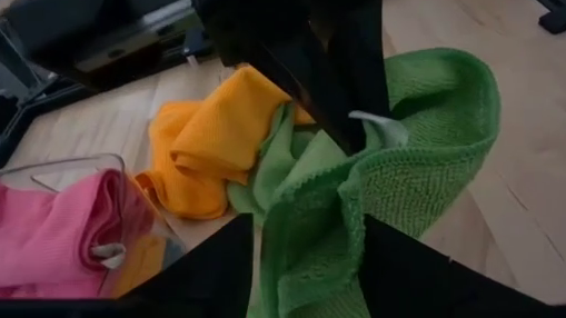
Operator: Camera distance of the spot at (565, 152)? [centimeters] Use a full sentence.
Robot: The depth of the spot at (565, 152) is 26.6 centimeters.
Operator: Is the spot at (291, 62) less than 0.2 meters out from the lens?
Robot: yes
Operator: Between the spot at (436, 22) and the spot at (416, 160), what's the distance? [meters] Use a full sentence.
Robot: The Euclidean distance from the spot at (436, 22) to the spot at (416, 160) measures 0.375 meters.
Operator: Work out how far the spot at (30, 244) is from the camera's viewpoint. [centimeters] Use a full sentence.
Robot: The spot at (30, 244) is at a depth of 21.4 centimeters.
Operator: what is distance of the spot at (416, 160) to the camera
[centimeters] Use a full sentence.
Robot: The depth of the spot at (416, 160) is 10.8 centimeters.
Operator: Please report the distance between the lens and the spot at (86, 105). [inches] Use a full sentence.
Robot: Along the camera's viewing axis, the spot at (86, 105) is 22.4 inches out.
